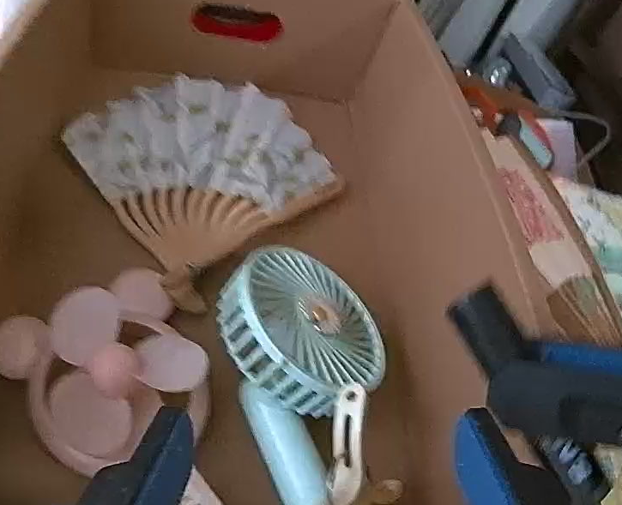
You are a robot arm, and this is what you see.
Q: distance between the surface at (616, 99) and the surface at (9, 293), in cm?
102.2 centimetres
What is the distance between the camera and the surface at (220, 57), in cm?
38.0 centimetres
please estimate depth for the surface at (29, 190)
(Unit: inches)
10.6 inches
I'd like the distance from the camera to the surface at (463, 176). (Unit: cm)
24.7 centimetres
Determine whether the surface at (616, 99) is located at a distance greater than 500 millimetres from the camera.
yes
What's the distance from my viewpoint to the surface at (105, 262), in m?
0.267 metres
